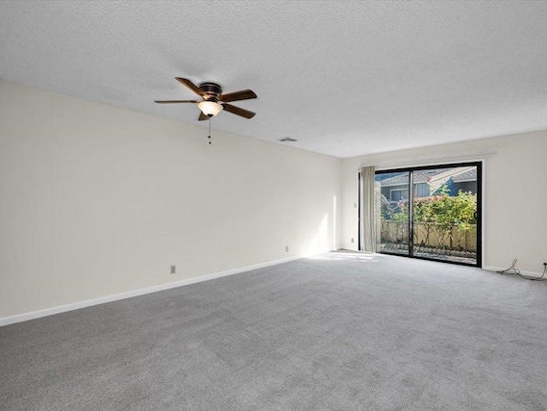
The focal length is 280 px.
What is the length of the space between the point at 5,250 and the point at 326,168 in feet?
20.1

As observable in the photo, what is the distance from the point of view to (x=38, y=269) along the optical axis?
3042 millimetres

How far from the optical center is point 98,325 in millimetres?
2847

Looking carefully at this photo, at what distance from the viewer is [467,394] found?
1.91 m

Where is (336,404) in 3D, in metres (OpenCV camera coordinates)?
(0.40, 1.27, 1.79)

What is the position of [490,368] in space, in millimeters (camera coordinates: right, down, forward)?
(1682, 1259, 2200)

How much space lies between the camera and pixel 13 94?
2890 mm

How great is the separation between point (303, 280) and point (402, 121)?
2.92 meters

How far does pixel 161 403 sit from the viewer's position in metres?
1.78

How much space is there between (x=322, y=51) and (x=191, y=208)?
2998 mm

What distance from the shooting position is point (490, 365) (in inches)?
88.2

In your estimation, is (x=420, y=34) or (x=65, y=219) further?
(x=65, y=219)

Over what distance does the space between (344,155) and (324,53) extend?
5017mm

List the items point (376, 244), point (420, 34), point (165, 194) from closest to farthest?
point (420, 34) < point (165, 194) < point (376, 244)

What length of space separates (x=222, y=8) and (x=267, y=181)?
3.93 metres

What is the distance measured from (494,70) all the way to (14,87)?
483cm

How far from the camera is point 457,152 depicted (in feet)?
18.6

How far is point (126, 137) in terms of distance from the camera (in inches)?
146

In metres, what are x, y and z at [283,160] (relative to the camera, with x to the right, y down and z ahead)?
(0.20, -0.98, 6.01)

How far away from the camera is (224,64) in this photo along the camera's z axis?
2.52 metres

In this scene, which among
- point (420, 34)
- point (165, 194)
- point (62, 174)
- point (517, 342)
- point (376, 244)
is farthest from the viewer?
point (376, 244)

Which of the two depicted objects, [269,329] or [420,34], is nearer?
[420,34]

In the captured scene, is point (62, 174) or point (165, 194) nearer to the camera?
point (62, 174)
